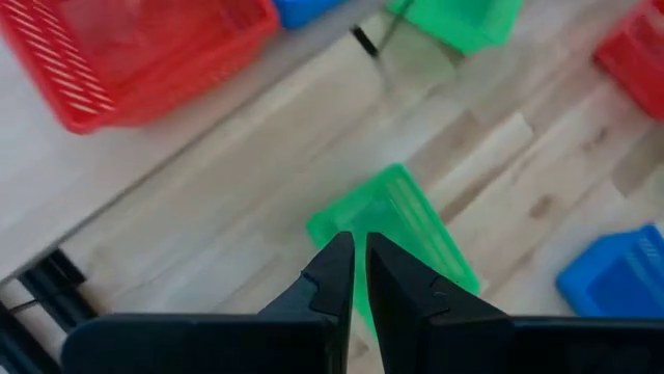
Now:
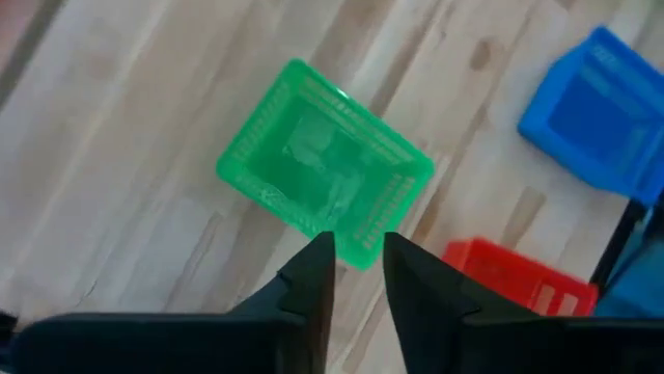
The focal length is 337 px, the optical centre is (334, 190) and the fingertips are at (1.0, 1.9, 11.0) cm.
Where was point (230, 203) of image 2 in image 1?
[294, 251]
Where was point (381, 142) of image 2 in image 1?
[435, 245]
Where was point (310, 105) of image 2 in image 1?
[391, 198]
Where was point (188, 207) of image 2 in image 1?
[257, 243]
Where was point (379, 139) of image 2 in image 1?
[435, 242]
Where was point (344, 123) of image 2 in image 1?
[412, 218]
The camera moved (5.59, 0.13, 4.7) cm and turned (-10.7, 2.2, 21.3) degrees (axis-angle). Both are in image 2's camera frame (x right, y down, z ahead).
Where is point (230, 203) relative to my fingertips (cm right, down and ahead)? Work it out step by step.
Same point in image 1: (294, 251)
Lens distortion: small
Without the rotation = (294, 251) rotated by (10.7, -2.2, -21.3) degrees = (295, 201)
Disparity in x = 295 - 230 = 65 px
Pixels from centre = 295 - 334 = -39 px
Depth = (focal length × move right - pixels from centre × move ahead) / disparity = (337 × 5.59 - (-39) × 4.7) / 65 = (1883.83 - (-183.3)) / 65 = 2067.13 / 65 = 31.8 cm
Right of the camera = (x - centre x) × depth / focal length = (230 - 334) × 31.8 / 337 = -9.8 cm
Down from the camera = (y - centre y) × depth / focal length = (203 - 190) × 31.8 / 337 = 1.2 cm
From the fingertips = (right, down, depth) - fingertips = (-9.8, 1.2, 31.8) - (1.0, 1.9, 11.0) = (-10.8, -0.7, 20.8) cm
Between the fingers? no
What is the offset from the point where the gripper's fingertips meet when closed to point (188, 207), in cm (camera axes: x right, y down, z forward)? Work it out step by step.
Same point in image 1: (257, 243)
Lens distortion: small
Without the rotation = (257, 243) rotated by (10.7, -2.2, -21.3) degrees = (258, 208)
Disparity in x = 258 - 188 = 70 px
Pixels from centre = 258 - 334 = -76 px
Depth = (focal length × move right - pixels from centre × move ahead) / disparity = (337 × 5.59 - (-76) × 4.7) / 70 = (1883.83 - (-357.2)) / 70 = 2241.03 / 70 = 32.0 cm
Right of the camera = (x - centre x) × depth / focal length = (188 - 334) × 32.0 / 337 = -13.9 cm
Down from the camera = (y - centre y) × depth / focal length = (207 - 190) × 32.0 / 337 = 1.6 cm
From the fingertips = (right, down, depth) - fingertips = (-13.9, 1.6, 32.0) - (1.0, 1.9, 11.0) = (-14.9, -0.3, 21.0) cm
Between the fingers? no
